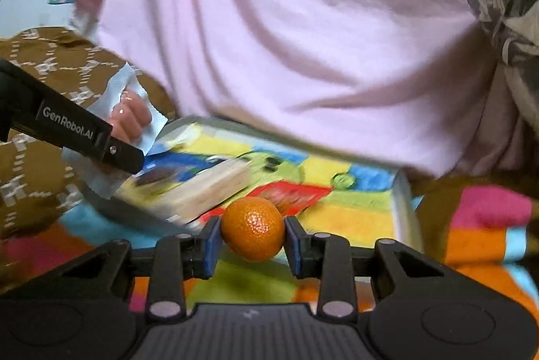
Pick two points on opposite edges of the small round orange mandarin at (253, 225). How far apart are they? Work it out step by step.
Real span ≈ 3.0 cm
Edges: (253, 196), (253, 261)
Span in the image = 261 − 196 = 65 px
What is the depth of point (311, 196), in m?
0.311
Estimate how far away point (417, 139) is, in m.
0.401
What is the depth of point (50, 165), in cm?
29.3
